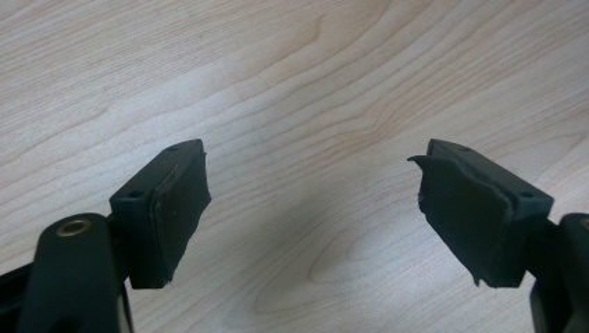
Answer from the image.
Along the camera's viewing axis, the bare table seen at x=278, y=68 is 17.3 cm out.
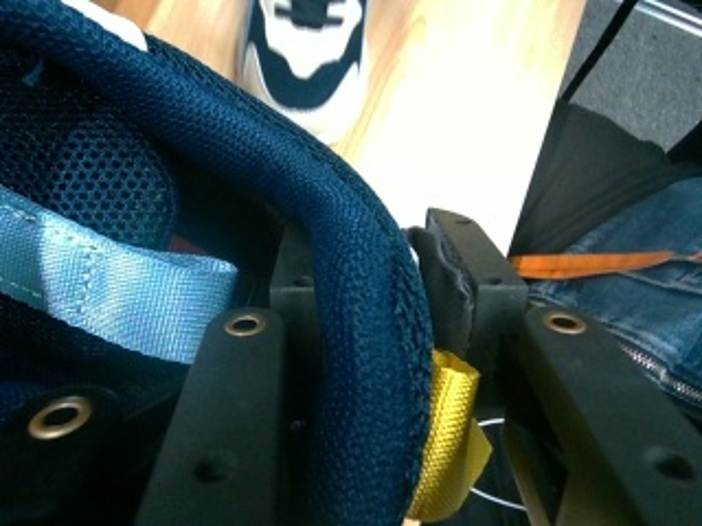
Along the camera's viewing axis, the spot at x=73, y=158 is 9.5 cm out.
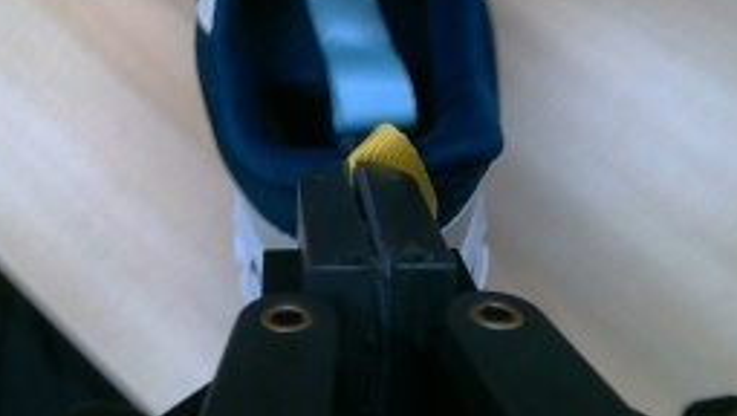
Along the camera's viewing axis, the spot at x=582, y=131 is 23.9 cm out.
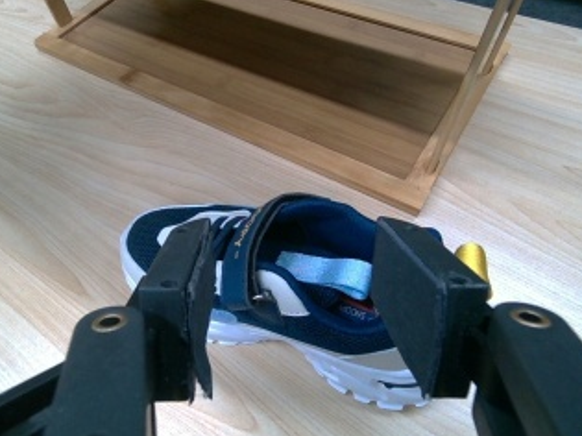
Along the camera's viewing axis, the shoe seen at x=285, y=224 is 22.7 cm out.
